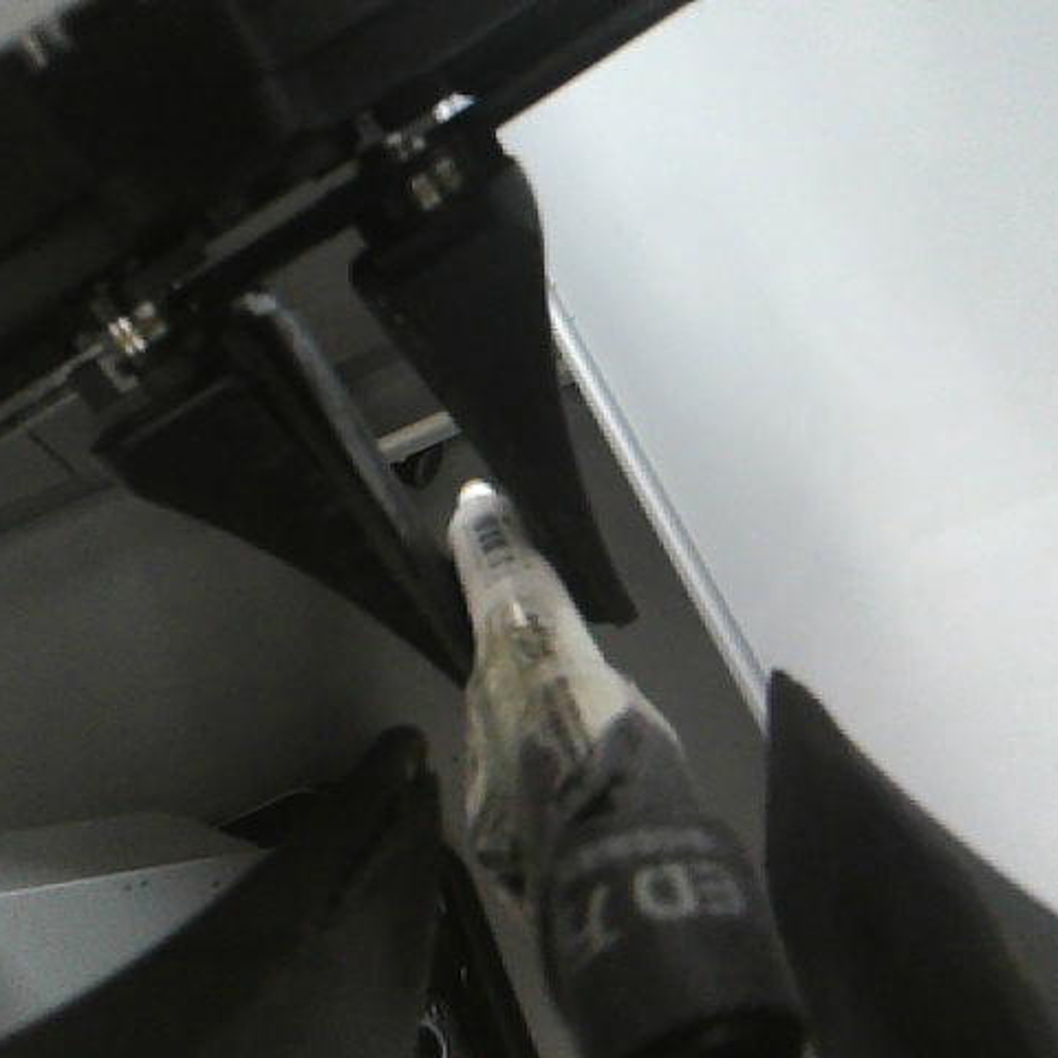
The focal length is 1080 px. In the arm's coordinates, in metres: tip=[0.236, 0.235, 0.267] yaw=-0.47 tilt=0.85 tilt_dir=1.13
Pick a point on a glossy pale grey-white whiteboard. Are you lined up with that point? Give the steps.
Glossy pale grey-white whiteboard: pixel (929, 281)
Spot straight below the gripper: (613, 801)
Offset right in the image ≈ 0.103 m
Offset up in the image ≈ 0.207 m
Image right, in the arm's axes = (cos(yaw), sin(yaw)) = (cos(-0.47), sin(-0.47)) = (0.892, -0.453)
Image up, in the arm's axes = (-sin(yaw), cos(yaw)) = (0.453, 0.892)
Move = offset right × image right + offset up × image up = 0.103 × (0.892, -0.453) + 0.207 × (0.453, 0.892) = (0.186, 0.138) m
New position = tip + move = (0.236, 0.235) + (0.186, 0.138) = (0.422, 0.373) m
Length of the move = √(0.186² + 0.138²) = 0.232 m
Lined up (within 0.02 m)? 0.232 ≥ 0.02, so no
